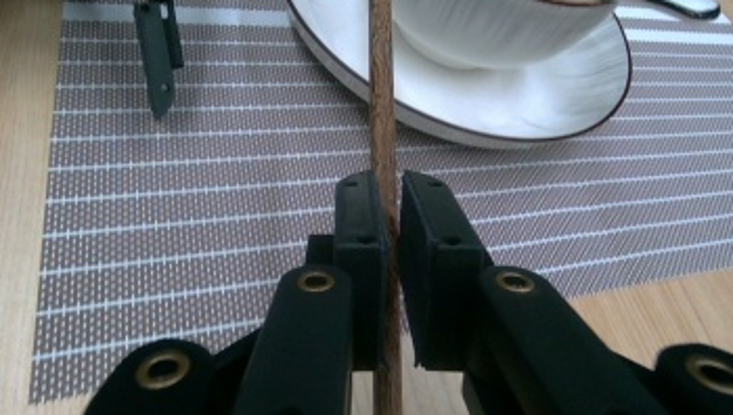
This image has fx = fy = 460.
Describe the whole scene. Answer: A black gripper with brass-coloured rings at its joints reaches in from the bottom, with a thin brown wooden stick between its jaws. Beyond it, a white dish with a dark rim holds a white bowl or cup, and a dark green object lies at the upper left. Everything is set over a grey-brown woven mat with white stripes on a light wooden table.
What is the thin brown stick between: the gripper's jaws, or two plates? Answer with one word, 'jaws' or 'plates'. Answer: Jaws
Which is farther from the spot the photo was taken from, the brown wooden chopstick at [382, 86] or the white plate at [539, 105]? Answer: The white plate
